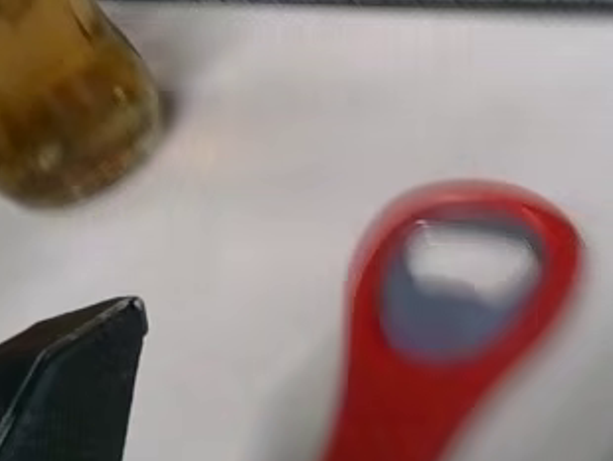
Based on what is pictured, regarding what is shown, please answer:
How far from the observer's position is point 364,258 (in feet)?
0.576

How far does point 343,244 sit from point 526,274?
44 millimetres

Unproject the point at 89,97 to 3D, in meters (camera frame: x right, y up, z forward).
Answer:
(-0.060, 0.037, 0.219)

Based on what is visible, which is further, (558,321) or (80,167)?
(80,167)

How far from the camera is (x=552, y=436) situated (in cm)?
13.3

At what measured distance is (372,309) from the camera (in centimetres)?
16.5

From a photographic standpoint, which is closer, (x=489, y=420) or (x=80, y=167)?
(x=489, y=420)

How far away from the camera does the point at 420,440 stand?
0.464ft

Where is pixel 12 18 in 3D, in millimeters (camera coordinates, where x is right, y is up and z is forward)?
(-74, 54, 201)

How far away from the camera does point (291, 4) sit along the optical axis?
27.4 cm

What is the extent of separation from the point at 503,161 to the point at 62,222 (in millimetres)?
128

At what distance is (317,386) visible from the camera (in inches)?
6.15

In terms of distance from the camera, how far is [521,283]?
0.158 meters

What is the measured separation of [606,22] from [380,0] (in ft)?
0.244

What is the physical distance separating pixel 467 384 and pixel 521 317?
18 mm

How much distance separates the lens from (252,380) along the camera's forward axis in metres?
0.163

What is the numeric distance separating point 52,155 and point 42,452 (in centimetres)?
16.1

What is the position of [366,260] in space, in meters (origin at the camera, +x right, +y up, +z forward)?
(0.014, -0.007, 0.175)

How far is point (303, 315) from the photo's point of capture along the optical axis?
0.171 m

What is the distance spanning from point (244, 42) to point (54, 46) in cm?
7.3
